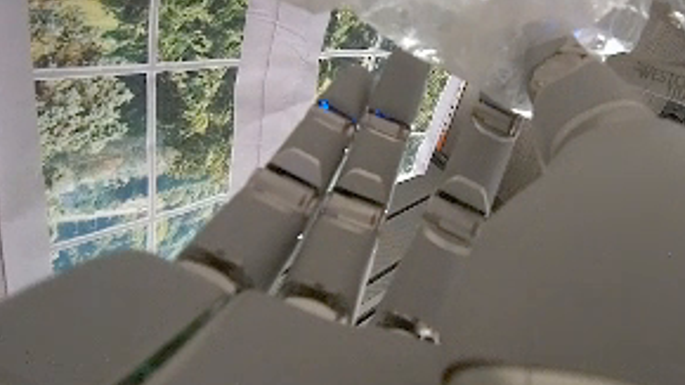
What's the depth to pixel x=199, y=15? Answer in a sentence.
The depth at pixel x=199, y=15 is 28.1 inches.
Could you check if pixel x=95, y=159 is closer to the camera than 50 inches? Answer yes or no.
Yes.
From the camera's viewpoint, is pixel x=187, y=55 closer in than pixel x=197, y=211? Answer yes or no.
Yes.
How far from the camera would you say pixel x=140, y=154 is? Answer in a sentence.
The distance between the lens and pixel x=140, y=154 is 29.4 inches.
From where this photo was taken, how far away is pixel x=168, y=12? Answer in a sentence.
Pixel x=168, y=12 sits 27.0 inches from the camera.
What's the camera depth reading for pixel x=20, y=152? Answer in a sentence.
The depth at pixel x=20, y=152 is 26.0 inches.
